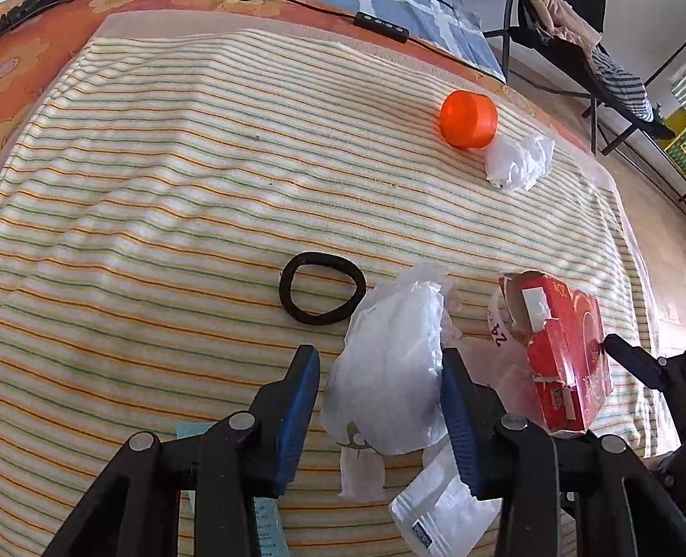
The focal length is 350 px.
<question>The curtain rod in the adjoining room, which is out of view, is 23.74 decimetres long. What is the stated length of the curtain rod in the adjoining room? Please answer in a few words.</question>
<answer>23.74 decimetres</answer>
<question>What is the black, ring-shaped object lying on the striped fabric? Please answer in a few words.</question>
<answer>A black band, possibly a hair tie</answer>
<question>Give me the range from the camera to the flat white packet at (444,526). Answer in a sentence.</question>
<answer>The camera's distance to the flat white packet at (444,526) comes out to 9.1 cm.</answer>
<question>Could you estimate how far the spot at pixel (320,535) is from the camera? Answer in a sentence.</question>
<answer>The camera depth at the spot at pixel (320,535) is 12.1 cm.</answer>
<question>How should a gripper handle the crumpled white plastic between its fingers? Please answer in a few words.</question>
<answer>Grip gently to avoid tearing it</answer>
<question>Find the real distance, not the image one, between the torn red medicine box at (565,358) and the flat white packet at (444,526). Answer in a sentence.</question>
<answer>The torn red medicine box at (565,358) and the flat white packet at (444,526) are 8.4 cm apart.</answer>
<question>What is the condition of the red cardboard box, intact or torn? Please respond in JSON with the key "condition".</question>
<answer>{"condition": "torn"}</answer>
